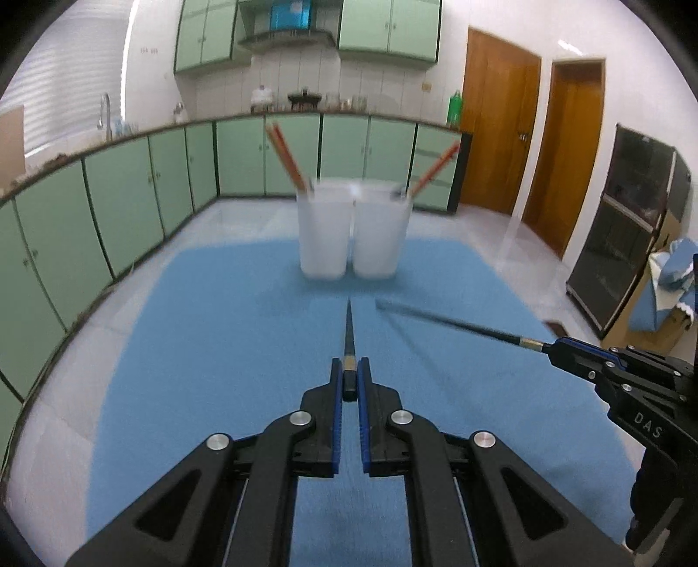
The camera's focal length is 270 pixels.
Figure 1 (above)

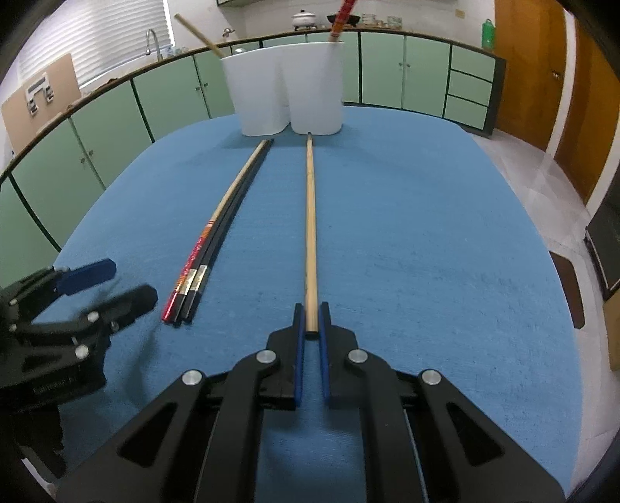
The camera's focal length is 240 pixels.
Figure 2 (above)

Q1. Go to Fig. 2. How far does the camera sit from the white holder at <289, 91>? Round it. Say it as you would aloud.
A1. twenty-three centimetres

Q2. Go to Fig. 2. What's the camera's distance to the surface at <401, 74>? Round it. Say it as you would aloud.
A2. one hundred thirty-seven centimetres

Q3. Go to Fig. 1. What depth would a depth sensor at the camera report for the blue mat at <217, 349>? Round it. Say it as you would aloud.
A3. twenty-six centimetres

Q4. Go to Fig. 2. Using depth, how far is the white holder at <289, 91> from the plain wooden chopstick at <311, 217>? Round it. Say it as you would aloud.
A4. eighteen centimetres

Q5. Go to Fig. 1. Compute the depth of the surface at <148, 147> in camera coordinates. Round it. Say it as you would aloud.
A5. one hundred three centimetres

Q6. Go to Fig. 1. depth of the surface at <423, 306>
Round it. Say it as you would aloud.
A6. thirty-four centimetres

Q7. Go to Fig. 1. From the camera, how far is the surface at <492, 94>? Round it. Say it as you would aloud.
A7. one hundred seventy-five centimetres

